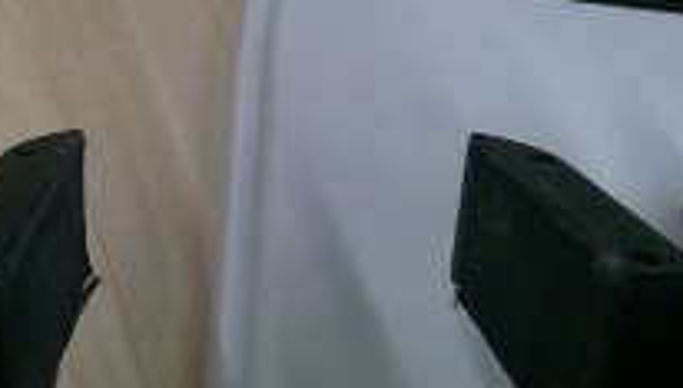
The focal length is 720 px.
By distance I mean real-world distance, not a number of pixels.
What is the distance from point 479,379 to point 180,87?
8.8cm

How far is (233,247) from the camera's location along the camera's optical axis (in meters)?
0.136

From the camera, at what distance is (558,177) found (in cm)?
9.0

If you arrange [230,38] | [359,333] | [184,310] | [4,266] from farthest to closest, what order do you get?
[230,38]
[184,310]
[359,333]
[4,266]

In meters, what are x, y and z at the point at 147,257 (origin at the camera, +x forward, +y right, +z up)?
(0.150, -0.041, -0.014)

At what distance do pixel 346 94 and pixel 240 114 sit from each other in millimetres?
22

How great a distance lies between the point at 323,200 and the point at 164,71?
0.186ft

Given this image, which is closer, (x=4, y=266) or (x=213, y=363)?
(x=4, y=266)

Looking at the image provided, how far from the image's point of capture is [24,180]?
0.080 metres

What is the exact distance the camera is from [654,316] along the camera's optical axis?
74 mm

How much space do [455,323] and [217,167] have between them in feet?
0.201

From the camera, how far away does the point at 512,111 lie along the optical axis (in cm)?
15.0

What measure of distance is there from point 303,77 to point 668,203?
0.073 m

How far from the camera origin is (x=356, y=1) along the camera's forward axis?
0.150m

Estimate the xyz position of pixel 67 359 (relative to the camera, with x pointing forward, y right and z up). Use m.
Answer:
(0.140, -0.055, -0.033)

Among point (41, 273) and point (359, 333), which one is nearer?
point (41, 273)

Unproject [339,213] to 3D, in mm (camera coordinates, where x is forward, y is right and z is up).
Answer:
(135, -1, -3)

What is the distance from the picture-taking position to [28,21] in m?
0.159

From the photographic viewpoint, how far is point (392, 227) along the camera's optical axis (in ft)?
0.447

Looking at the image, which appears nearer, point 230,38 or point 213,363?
point 213,363

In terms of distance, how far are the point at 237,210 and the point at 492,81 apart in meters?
0.057

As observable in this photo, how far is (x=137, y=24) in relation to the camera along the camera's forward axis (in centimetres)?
16.6

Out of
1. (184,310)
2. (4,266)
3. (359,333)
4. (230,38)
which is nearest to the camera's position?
(4,266)
